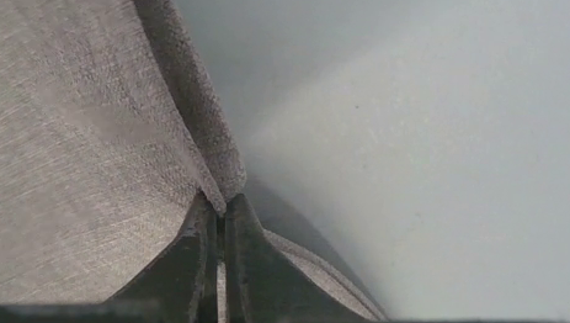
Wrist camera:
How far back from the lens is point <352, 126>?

165 mm.

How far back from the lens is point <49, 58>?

140 mm.

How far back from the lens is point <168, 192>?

166 mm.

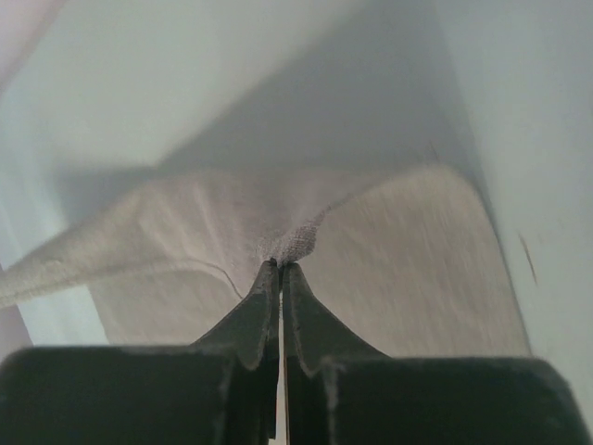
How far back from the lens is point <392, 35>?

212 mm.

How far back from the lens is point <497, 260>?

212 mm.

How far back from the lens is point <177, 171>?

348 mm.

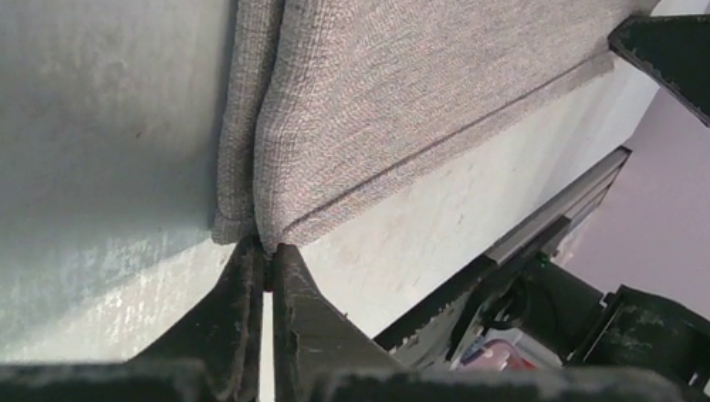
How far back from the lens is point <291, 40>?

121 mm.

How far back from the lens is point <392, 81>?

163 mm.

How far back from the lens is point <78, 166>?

103 mm.

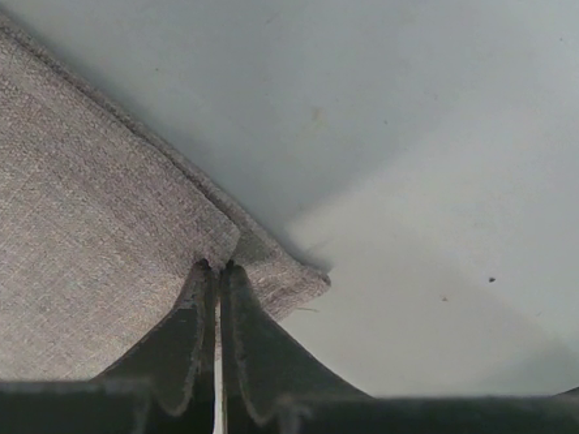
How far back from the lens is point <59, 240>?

157 mm.

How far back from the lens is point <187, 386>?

74 mm.

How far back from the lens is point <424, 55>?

114 mm.

